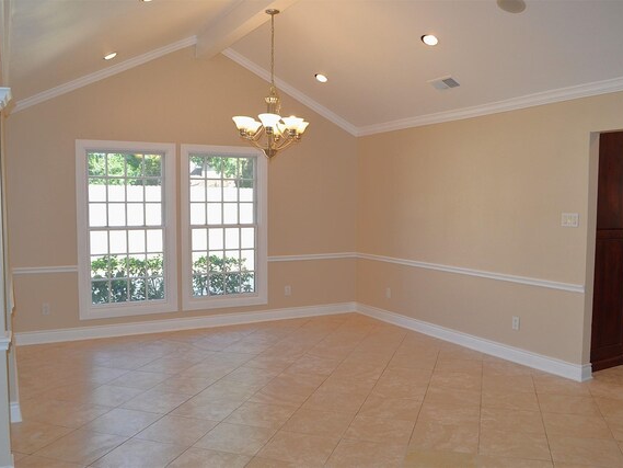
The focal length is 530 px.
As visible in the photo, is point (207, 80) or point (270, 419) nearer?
point (270, 419)

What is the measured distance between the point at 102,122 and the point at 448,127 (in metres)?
3.76

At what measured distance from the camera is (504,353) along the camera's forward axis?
16.9 feet

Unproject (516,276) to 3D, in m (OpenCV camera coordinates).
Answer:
(1.96, 0.41, 5.01)

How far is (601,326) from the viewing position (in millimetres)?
4787

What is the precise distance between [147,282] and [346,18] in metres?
3.65

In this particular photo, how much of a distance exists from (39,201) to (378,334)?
13.0ft

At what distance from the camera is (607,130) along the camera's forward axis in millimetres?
4252

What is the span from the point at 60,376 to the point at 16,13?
3039mm

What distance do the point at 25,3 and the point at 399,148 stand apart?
14.6ft

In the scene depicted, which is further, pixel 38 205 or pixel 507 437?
pixel 38 205

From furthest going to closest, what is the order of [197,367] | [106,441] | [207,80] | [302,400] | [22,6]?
1. [207,80]
2. [197,367]
3. [302,400]
4. [106,441]
5. [22,6]

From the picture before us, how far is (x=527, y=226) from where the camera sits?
4891mm

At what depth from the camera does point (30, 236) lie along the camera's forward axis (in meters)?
5.56

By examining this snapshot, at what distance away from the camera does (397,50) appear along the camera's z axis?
4847 millimetres

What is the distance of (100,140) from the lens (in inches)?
227

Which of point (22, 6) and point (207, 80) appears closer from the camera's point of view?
point (22, 6)

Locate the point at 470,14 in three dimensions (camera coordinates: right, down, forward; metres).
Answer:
(1.19, -1.64, 3.94)

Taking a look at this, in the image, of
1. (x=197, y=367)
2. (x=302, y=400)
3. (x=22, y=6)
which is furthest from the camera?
(x=197, y=367)

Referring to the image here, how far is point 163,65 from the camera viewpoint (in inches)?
237

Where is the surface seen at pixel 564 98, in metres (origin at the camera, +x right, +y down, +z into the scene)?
(2.18, -1.17, 4.51)

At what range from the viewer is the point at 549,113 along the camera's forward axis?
184 inches

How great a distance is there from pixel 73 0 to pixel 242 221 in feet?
12.5
